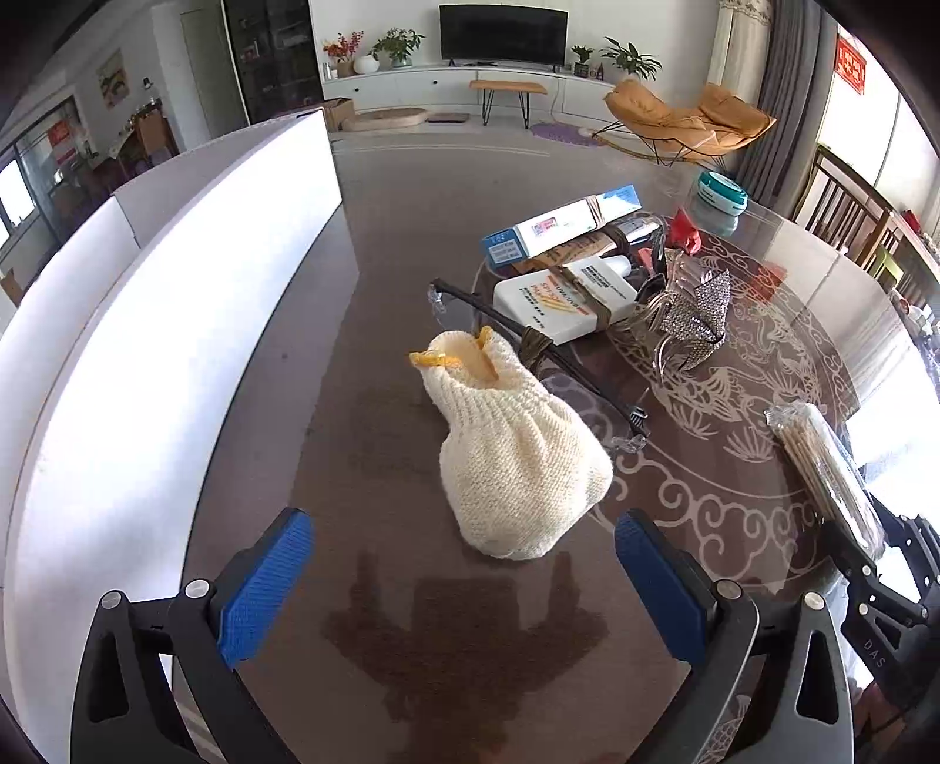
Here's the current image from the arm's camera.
**Can you tell whether the cream knitted pouch is broader than 2.3 cm?**
Yep

**Which one's further back, the blue-and-white box at (564, 227) or the cream knitted pouch?**
blue-and-white box

**What's the distance to the white box at (564, 300) from the camera position? Answer in centimeters. A rough figure will do.**
20

**If I'm looking through this camera, how far away is the tall white container? Answer in centimeters. A rough figure will do.**
13

